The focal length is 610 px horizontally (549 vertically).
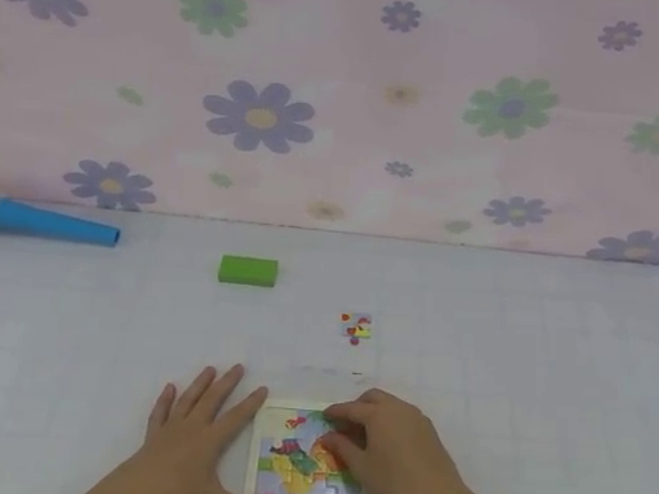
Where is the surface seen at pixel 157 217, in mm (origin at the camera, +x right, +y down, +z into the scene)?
(-200, -38, 700)

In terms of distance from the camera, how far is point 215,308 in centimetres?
63.8

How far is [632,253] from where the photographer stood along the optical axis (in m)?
0.686

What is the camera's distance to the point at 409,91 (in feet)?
1.610

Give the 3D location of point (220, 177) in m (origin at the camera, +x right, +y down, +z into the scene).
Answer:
(-0.115, -0.081, 0.639)

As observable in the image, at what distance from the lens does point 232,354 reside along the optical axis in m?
0.605

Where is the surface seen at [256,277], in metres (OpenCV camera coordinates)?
(-0.079, 0.036, 0.656)

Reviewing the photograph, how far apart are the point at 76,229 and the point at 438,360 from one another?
0.420 m

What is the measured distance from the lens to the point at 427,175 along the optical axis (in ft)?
1.918

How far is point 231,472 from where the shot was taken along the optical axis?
526mm

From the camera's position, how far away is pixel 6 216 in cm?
65.9

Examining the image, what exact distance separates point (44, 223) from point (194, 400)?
0.289 meters

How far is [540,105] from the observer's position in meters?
0.492

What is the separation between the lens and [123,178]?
663 mm

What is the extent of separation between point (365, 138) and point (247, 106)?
110 millimetres
